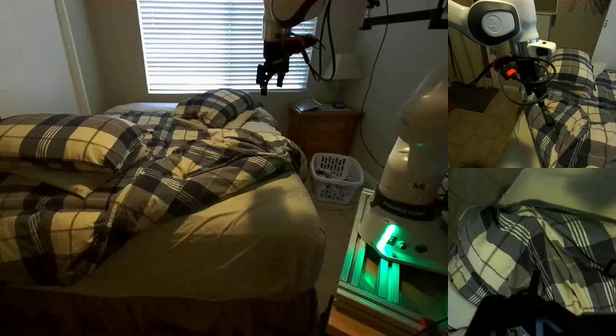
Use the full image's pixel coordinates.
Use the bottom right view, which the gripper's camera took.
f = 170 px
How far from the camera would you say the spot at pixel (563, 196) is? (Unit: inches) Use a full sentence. From the lens, the spot at pixel (563, 196) is about 20 in away.
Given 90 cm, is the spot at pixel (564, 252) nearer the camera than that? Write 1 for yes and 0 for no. 1
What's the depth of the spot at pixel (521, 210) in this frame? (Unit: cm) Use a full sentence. Relative to the camera, the spot at pixel (521, 210) sits at a depth of 48 cm.
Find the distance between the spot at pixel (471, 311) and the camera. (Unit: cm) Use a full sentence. The estimated depth of the spot at pixel (471, 311) from the camera is 77 cm.
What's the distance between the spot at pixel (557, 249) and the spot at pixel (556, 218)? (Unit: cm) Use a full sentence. distance from the spot at pixel (557, 249) to the spot at pixel (556, 218) is roughly 8 cm
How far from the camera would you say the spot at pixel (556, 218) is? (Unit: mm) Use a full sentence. The spot at pixel (556, 218) lies at roughly 449 mm from the camera.
